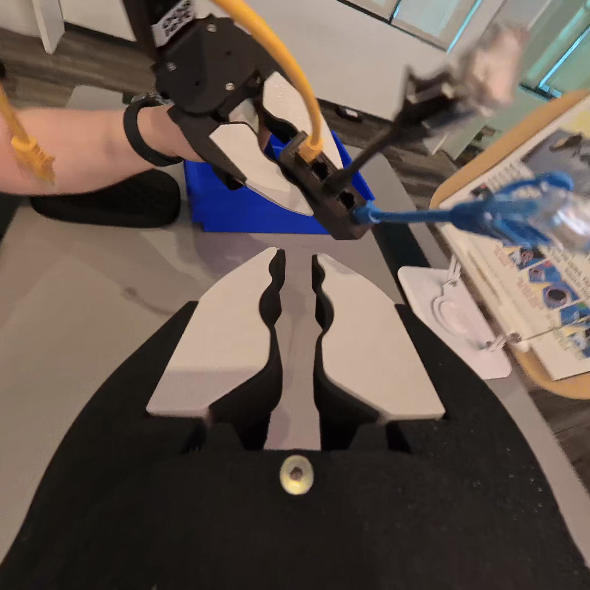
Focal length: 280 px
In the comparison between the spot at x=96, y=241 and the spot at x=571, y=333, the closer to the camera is the spot at x=571, y=333.
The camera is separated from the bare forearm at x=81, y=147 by 30.5 centimetres.
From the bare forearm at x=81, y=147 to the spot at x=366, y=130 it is 307.9 centimetres.
